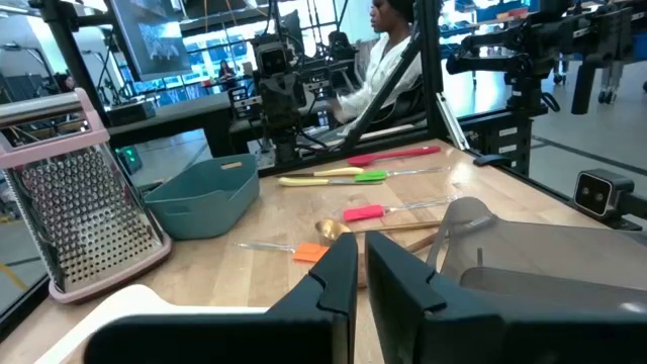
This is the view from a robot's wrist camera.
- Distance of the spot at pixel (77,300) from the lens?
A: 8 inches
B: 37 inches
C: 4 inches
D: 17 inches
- D
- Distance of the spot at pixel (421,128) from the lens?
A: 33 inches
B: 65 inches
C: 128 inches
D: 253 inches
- A
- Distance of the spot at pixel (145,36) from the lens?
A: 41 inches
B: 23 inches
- A
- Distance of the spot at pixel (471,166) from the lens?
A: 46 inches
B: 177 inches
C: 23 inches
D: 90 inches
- C
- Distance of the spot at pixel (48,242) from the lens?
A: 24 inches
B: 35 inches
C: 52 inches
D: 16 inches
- D
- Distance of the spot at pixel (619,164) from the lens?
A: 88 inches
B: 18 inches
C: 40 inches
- A
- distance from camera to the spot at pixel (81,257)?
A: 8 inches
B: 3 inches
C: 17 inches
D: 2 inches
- C
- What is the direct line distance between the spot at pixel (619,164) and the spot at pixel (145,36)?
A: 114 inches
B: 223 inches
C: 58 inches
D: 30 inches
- A
